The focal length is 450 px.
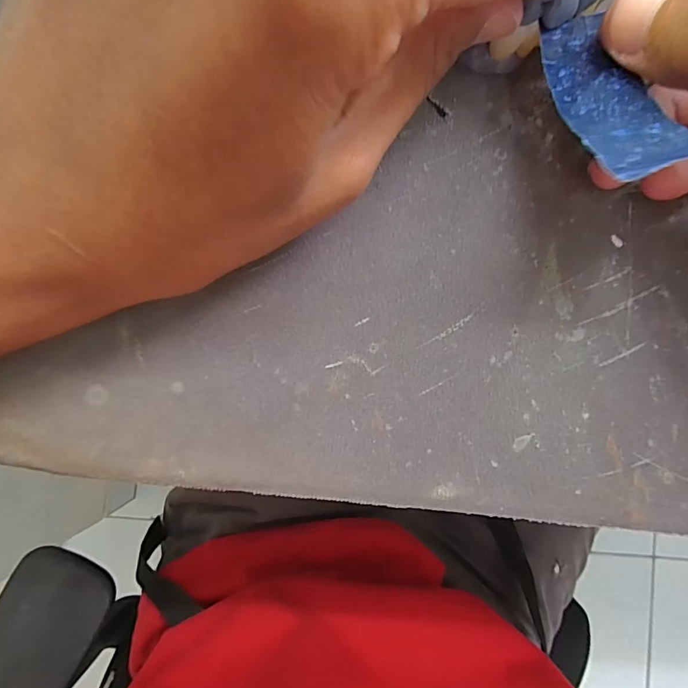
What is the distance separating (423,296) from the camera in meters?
0.129

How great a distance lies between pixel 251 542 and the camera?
0.374m

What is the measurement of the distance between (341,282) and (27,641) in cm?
35.0

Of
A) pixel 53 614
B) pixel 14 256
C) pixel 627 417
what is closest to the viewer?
pixel 14 256

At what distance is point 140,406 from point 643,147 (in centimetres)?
13.9

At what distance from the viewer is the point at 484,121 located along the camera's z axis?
12.9 cm

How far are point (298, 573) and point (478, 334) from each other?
0.301 m

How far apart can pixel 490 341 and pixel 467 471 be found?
3.8 cm

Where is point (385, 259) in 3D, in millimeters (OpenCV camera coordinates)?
(12, -25, 130)

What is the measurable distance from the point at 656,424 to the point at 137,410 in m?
0.150

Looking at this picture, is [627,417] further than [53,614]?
No

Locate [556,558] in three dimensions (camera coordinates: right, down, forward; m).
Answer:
(0.211, 0.212, 0.437)

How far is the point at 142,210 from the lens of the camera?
0.270 ft

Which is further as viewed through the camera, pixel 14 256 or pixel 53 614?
pixel 53 614

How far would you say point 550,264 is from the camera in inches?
5.05

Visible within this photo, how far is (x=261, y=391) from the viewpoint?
13.1 centimetres

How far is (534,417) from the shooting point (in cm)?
12.8

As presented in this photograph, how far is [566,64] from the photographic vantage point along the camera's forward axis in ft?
0.361

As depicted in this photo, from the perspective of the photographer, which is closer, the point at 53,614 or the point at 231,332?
the point at 231,332

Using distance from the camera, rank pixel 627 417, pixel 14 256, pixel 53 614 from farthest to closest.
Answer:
pixel 53 614, pixel 627 417, pixel 14 256

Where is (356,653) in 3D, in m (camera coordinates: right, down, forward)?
(0.009, 0.198, 0.291)

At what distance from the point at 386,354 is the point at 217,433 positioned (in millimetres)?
53

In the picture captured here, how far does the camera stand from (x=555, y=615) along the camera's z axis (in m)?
0.438
